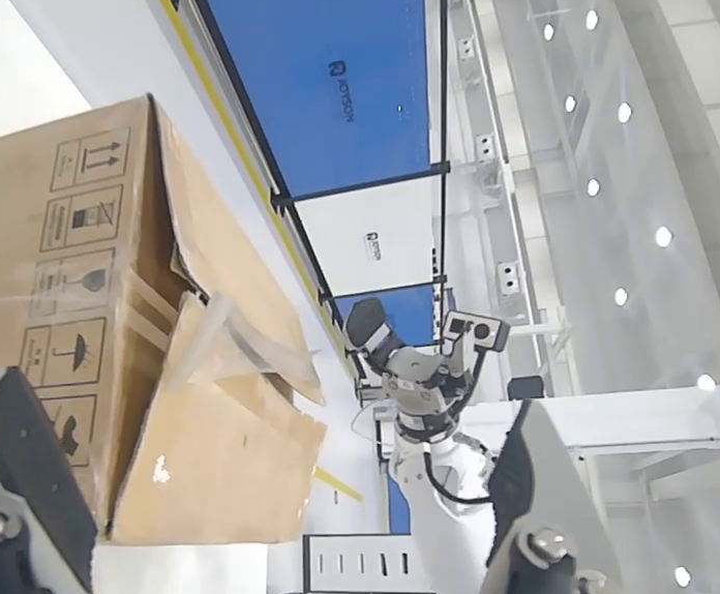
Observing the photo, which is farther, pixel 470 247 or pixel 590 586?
pixel 470 247

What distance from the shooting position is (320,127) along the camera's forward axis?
2.963 m

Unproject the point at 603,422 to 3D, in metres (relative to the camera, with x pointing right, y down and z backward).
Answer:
(2.736, 1.432, -5.845)

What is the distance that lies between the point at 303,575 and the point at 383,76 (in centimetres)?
302.1

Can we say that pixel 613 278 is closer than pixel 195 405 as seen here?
No

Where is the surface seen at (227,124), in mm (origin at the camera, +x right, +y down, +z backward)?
(-699, -905, -2687)

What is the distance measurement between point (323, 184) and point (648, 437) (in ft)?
15.169

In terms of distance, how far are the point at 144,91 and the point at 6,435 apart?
6.972ft

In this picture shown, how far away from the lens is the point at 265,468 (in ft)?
1.195

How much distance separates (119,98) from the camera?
1703 millimetres

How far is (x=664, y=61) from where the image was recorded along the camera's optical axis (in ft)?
20.494

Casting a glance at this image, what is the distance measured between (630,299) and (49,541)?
755.9 cm

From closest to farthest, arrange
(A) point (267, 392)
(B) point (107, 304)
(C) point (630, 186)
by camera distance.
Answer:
(B) point (107, 304)
(A) point (267, 392)
(C) point (630, 186)

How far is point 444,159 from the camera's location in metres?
3.289

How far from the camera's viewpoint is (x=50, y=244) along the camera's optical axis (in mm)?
247

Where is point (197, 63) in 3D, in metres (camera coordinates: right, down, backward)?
(-0.763, -1.091, -2.396)

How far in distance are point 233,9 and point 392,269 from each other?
2346 millimetres

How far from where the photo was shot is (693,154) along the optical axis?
19.680 feet

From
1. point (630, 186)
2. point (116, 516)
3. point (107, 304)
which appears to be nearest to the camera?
point (116, 516)

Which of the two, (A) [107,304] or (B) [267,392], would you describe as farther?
(B) [267,392]

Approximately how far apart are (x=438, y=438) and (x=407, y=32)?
2.416 m

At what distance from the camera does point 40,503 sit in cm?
7.8

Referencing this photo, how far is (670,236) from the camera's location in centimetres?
620.1
